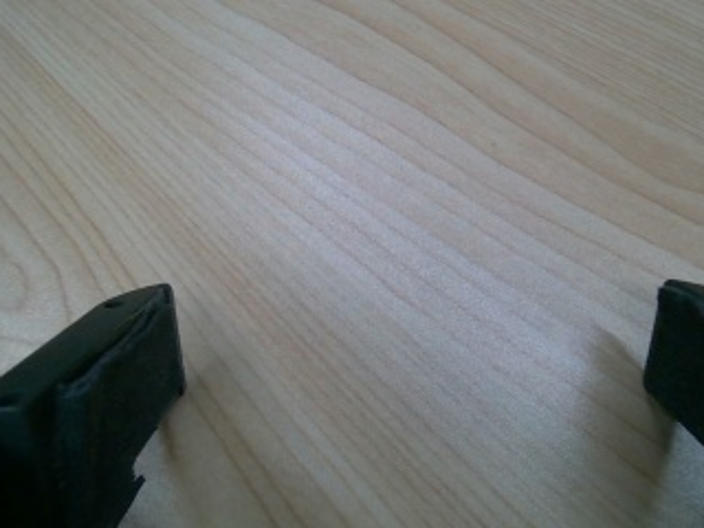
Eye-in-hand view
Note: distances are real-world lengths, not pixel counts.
the spot at (x=238, y=155) to the spot at (x=291, y=388) straight line	2.4 inches.
farther one between the spot at (x=291, y=388) and the spot at (x=238, y=155)	The spot at (x=238, y=155).
depth diff the spot at (x=91, y=157) - the spot at (x=181, y=482)	1.4 inches.
distance from camera to the spot at (x=590, y=377)	3.7 inches.
the spot at (x=91, y=157) / the spot at (x=590, y=377) distance	5.1 inches.
